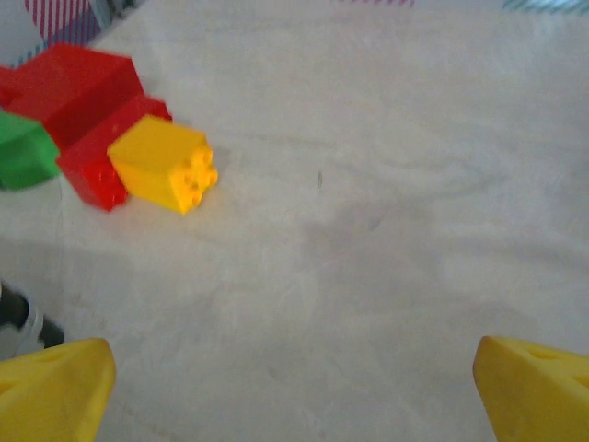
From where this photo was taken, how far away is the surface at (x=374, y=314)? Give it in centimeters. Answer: approximately 15.4 cm
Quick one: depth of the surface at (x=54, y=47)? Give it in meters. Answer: approximately 0.245 m
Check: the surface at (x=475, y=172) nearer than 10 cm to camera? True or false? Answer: false
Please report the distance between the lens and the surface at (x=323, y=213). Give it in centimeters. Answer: approximately 19.0 cm
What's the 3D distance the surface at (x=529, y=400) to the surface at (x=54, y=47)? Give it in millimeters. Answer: approximately 313 mm
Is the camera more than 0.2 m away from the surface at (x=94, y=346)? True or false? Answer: false
